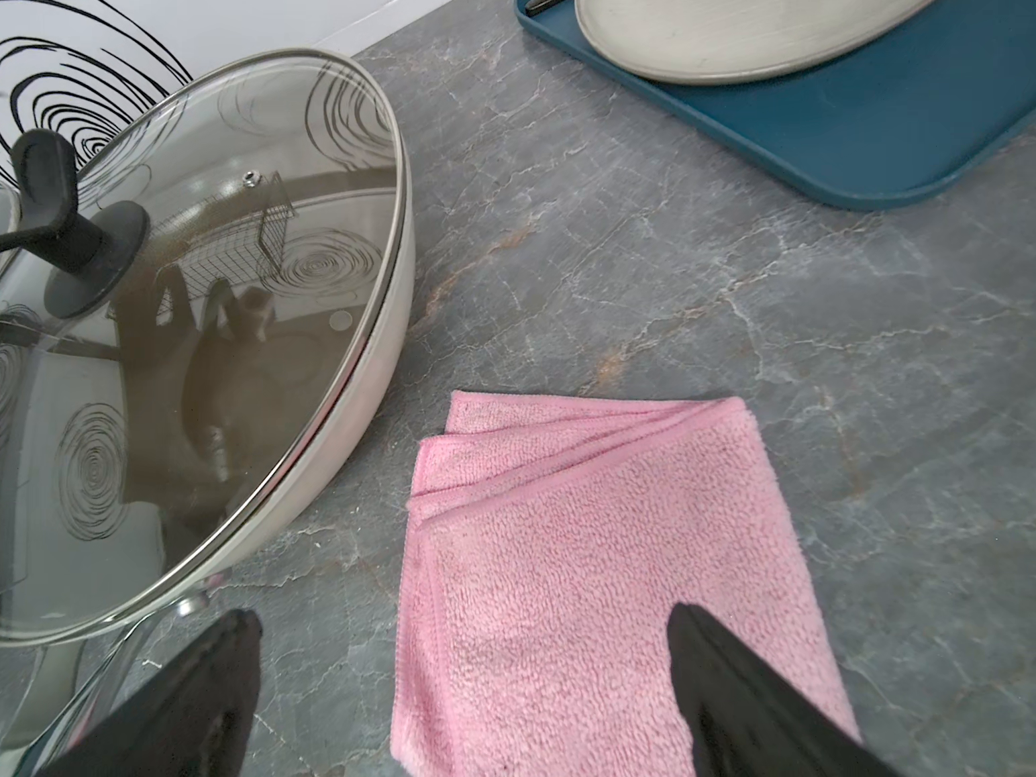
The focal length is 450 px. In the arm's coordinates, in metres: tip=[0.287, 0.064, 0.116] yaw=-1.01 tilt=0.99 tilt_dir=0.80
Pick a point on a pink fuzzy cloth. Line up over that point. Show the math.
Pink fuzzy cloth: pixel (566, 563)
Where the gripper would land: (554, 631)
Error right in the picture ≈ 0.007 m
Error up in the picture ≈ 0.024 m
Picture right, in the arm's axes = (cos(yaw), sin(yaw)) = (cos(-1.01), sin(-1.01)) = (0.532, -0.847)
Picture up, in the arm's axes = (-sin(yaw), cos(yaw)) = (0.847, 0.532)
Move = error right · picture right + error up · picture up = 0.007 · (0.532, -0.847) + 0.024 · (0.847, 0.532) = (0.024, 0.007) m
Target = tip + move = (0.287, 0.064) + (0.024, 0.007) = (0.311, 0.071) m
Distance to move = √(0.024² + 0.007²) = 0.025 m
Lined up before the move (within 0.02 m)? 0.025 ≥ 0.02, so no
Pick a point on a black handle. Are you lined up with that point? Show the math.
Black handle: pixel (49, 188)
Where the gripper would land: (554, 631)
Error right in the picture ≈ -0.179 m
Error up in the picture ≈ 0.156 m
Picture right, in the arm's axes = (cos(yaw), sin(yaw)) = (cos(-1.01), sin(-1.01)) = (0.532, -0.847)
Picture up, in the arm's axes = (-sin(yaw), cos(yaw)) = (0.847, 0.532)
Move = error right · picture right + error up · picture up = -0.179 · (0.532, -0.847) + 0.156 · (0.847, 0.532) = (0.037, 0.235) m
Target = tip + move = (0.287, 0.064) + (0.037, 0.235) = (0.324, 0.299) m
Distance to move = √(0.037² + 0.235²) = 0.238 m
Lined up (within 0.02 m)? 0.238 ≥ 0.02, so no
